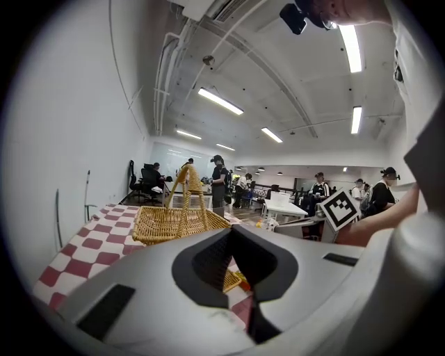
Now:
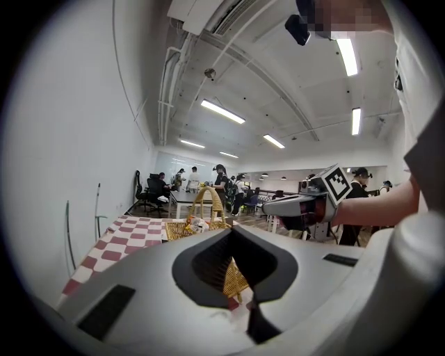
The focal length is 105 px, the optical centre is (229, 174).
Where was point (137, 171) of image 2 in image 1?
[131, 161]
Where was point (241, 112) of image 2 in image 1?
[240, 103]
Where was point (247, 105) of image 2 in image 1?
[246, 96]
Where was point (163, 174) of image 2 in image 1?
[157, 164]
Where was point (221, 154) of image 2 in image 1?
[218, 146]
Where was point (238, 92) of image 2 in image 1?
[238, 82]
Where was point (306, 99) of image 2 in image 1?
[307, 94]
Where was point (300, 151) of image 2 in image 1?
[298, 147]
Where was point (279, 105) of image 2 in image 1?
[279, 98]
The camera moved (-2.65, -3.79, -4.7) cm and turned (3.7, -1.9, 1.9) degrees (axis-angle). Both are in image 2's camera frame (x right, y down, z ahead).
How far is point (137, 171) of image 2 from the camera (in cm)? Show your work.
Same point in image 1: (131, 161)
Lens distortion: too large to triangulate
Depth by eye ≈ 242.1 cm
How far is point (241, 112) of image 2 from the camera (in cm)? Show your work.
Same point in image 1: (240, 103)
Lens distortion: too large to triangulate
Depth by eye ≈ 324.6 cm
